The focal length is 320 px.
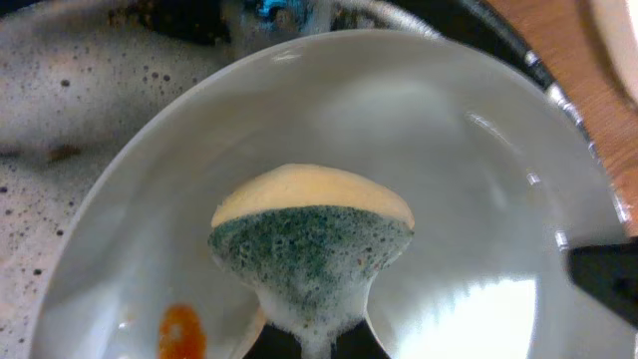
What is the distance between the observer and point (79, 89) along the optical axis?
0.313 ft

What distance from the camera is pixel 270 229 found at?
3.12 inches

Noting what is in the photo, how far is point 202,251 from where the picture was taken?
100 millimetres

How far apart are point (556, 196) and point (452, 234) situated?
0.146ft

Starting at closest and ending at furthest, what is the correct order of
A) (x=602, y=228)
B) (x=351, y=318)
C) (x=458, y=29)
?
(x=351, y=318)
(x=602, y=228)
(x=458, y=29)

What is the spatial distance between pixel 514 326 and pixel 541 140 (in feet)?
0.252

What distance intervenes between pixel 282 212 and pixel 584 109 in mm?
250

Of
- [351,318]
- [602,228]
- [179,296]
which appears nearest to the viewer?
[351,318]

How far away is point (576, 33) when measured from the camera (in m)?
0.229

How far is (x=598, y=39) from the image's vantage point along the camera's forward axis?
0.241 metres

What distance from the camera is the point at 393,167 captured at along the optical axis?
110mm

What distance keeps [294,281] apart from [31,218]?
7.5cm

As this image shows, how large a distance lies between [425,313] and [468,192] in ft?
0.157

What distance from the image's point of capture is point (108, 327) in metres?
0.090

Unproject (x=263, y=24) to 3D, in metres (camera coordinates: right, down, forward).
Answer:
(-0.020, -0.056, 0.117)

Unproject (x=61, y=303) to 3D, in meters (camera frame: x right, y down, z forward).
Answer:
(-0.069, 0.033, 0.085)

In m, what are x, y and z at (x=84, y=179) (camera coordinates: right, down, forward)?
(-0.069, 0.000, 0.094)

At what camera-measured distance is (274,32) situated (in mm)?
118

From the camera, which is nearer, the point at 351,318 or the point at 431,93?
the point at 351,318

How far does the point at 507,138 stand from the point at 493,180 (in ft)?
0.053

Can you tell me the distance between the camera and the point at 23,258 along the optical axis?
87 millimetres

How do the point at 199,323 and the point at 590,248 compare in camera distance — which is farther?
the point at 590,248

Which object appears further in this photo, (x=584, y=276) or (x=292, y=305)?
(x=584, y=276)
